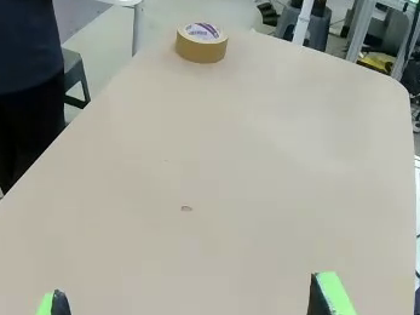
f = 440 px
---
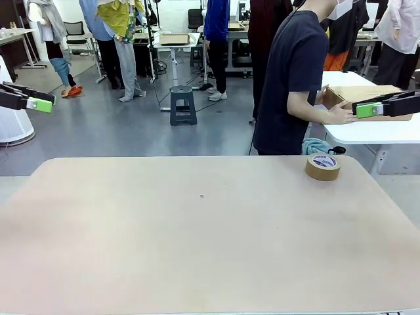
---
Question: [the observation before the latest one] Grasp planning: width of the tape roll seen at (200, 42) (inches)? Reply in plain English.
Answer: Around 4.3in across.

